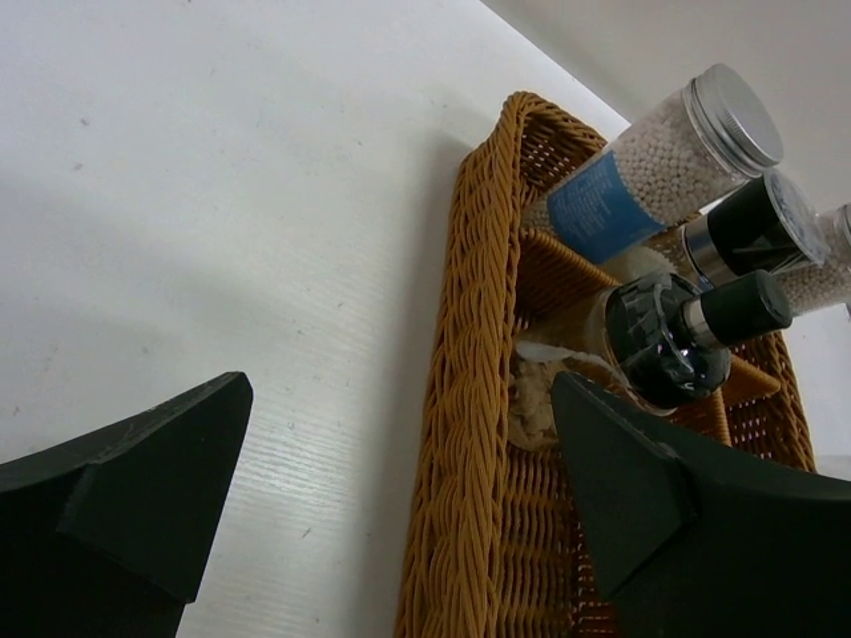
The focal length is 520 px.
Query: Need to know: does aligning with the wicker tray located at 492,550 require a leftward move of the jaws?
Result: no
Query: How far must you still advance to be level with the silver cap located at 734,120?
Result: The silver cap located at 734,120: 5.5 inches.
Query: how far is the bottle located at 710,138 in front of gripper along the direction its pointing
Result: Estimated 5.4 inches.
Query: Should the end effector go left or right so it's aligned with the silver cap located at 734,120?
Result: Right, that's it.
